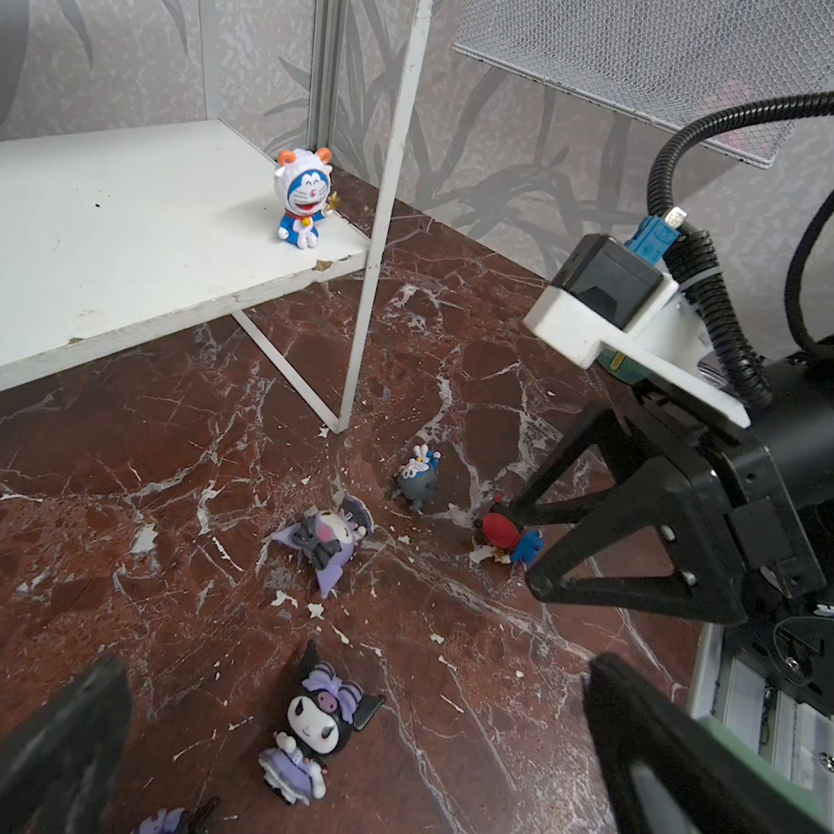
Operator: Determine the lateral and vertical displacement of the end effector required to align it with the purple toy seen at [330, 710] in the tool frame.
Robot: The offset is 1.3 centimeters to the left and 15.1 centimeters down.
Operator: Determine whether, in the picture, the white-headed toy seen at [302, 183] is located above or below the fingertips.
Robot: In the picture, the white-headed toy seen at [302, 183] is above the fingertips.
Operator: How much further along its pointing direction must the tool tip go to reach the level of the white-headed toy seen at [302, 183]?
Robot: I'd say 21.1 centimeters.
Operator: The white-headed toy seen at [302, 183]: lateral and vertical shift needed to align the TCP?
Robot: Needs 2.6 centimeters to the left and 7.9 centimeters up to point at the white-headed toy seen at [302, 183].
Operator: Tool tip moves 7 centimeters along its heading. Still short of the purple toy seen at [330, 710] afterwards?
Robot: yep
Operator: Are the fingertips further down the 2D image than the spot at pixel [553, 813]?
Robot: Nope.
